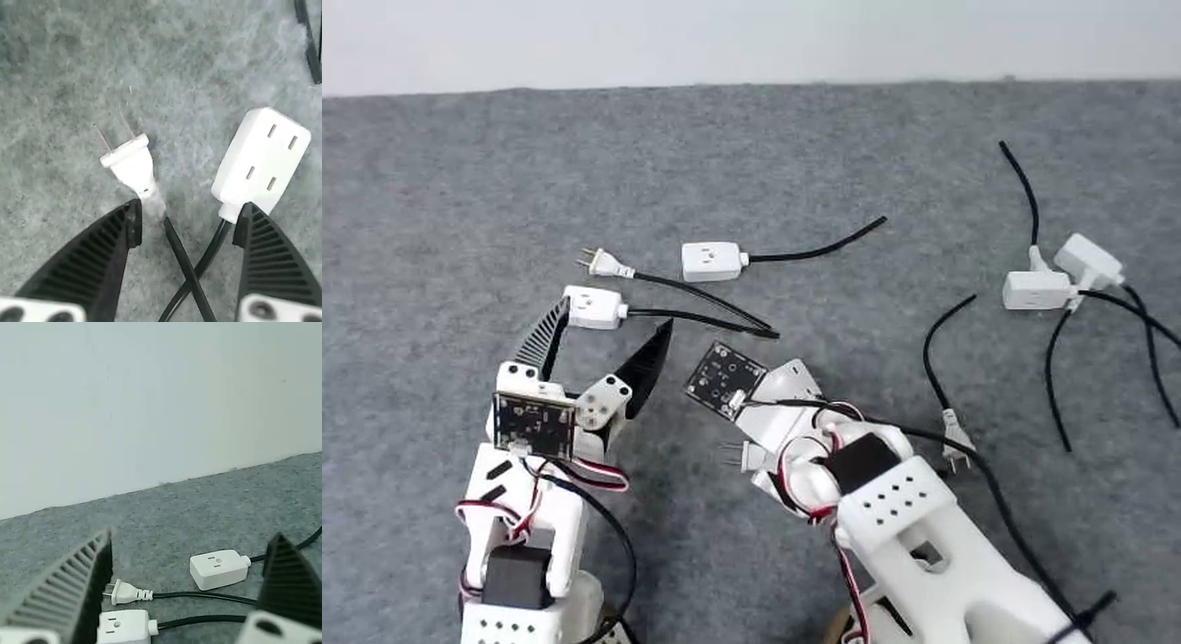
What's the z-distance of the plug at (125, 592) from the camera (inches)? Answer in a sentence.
I'd estimate 11.4 inches.
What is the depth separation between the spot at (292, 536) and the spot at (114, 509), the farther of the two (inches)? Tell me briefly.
Roughly 3.9 inches farther from the camera.
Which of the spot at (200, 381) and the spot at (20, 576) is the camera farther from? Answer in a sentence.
I think the spot at (200, 381).
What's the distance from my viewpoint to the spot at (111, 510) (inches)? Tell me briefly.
Close to 17.6 inches.
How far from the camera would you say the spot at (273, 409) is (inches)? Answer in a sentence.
I'd estimate 19.2 inches.
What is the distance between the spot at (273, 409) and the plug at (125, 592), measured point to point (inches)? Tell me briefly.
Looks like 14.3 inches.
